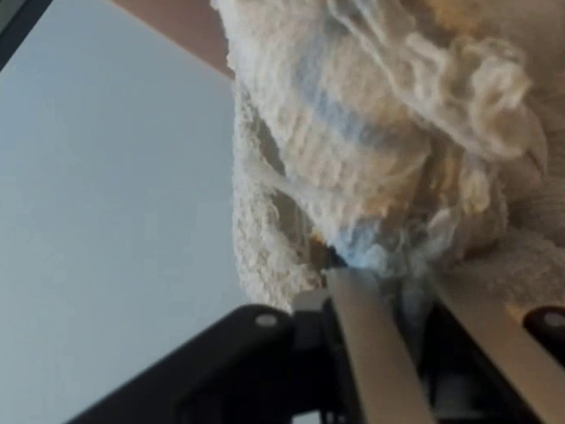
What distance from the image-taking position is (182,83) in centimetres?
102.1

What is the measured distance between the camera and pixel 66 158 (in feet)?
3.411

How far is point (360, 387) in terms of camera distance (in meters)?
0.092

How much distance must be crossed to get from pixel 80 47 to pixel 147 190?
15.08 inches

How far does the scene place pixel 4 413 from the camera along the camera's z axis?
0.883 metres

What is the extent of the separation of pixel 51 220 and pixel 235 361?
3.185 feet

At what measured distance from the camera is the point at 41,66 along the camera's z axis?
1.160 m

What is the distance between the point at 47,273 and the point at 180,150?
0.298 metres

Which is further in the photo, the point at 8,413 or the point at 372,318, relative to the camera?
the point at 8,413

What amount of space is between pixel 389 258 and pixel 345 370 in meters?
0.036

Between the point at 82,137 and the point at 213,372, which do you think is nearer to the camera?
the point at 213,372

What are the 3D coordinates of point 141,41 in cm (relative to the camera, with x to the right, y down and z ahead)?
(-26.6, -32.1, 109.2)

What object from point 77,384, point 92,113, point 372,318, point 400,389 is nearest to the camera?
point 400,389

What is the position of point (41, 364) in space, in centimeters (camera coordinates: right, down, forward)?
(-36.9, 23.2, 89.7)

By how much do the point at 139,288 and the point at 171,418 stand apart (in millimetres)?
836

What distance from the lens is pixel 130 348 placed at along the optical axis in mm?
864

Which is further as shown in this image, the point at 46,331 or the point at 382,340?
the point at 46,331

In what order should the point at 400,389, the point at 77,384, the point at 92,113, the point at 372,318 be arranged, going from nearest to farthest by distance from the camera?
the point at 400,389
the point at 372,318
the point at 77,384
the point at 92,113

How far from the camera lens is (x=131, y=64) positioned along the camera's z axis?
1077mm

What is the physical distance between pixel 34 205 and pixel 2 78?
0.341 meters

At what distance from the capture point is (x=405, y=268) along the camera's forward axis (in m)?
0.130

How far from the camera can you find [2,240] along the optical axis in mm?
1014

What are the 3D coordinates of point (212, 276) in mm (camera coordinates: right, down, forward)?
(-103, 95, 867)
